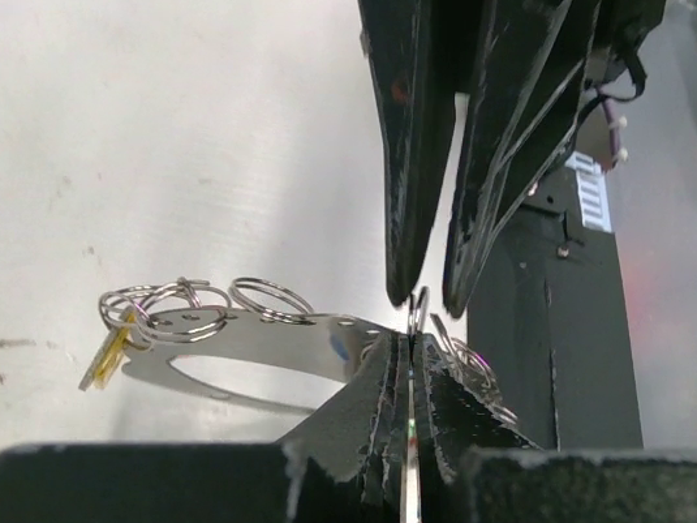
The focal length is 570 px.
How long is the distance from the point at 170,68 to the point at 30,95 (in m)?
0.077

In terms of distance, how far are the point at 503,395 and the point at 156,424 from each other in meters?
0.192

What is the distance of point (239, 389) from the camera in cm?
29.5

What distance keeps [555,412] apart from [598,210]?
0.172 metres

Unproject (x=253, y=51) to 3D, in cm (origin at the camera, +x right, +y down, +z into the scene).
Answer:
(-6.2, -13.9, 39.0)

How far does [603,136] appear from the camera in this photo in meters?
0.463

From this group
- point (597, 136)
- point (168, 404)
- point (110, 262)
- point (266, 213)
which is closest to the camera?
point (168, 404)

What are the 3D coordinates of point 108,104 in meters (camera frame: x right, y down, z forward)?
(-0.135, -0.089, 0.343)

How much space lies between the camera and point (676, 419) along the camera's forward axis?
1.187 ft

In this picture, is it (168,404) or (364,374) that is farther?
(168,404)

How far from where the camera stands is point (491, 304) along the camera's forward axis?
0.359 m

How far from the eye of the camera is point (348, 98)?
0.398 meters

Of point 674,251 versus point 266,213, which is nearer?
point 266,213

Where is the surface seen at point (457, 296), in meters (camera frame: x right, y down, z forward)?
(0.028, 0.009, 0.142)

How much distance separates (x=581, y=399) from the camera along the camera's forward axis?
0.347 metres

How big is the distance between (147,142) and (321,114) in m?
0.110

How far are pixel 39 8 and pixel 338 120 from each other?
18.4cm

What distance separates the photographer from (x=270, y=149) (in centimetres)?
36.2

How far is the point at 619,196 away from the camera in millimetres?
439

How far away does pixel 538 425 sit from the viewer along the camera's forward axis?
33.1cm

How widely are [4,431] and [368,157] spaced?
247 millimetres

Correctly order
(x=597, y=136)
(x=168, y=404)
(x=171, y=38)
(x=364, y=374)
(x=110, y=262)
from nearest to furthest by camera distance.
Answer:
1. (x=364, y=374)
2. (x=168, y=404)
3. (x=110, y=262)
4. (x=171, y=38)
5. (x=597, y=136)

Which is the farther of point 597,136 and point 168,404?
point 597,136
